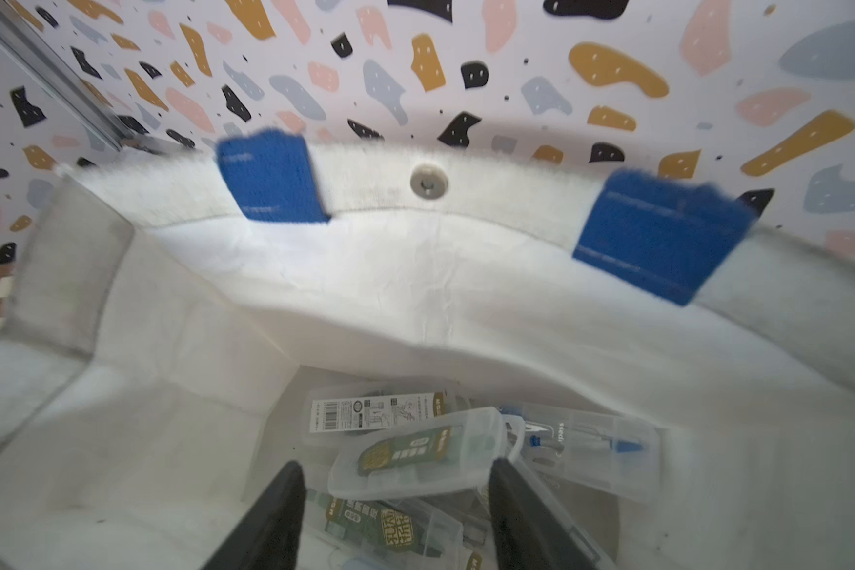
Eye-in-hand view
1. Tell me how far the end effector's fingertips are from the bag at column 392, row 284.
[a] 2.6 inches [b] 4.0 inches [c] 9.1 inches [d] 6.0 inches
b
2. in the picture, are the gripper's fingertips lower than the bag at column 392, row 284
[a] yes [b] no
a
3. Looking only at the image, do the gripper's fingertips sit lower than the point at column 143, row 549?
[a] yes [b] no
b
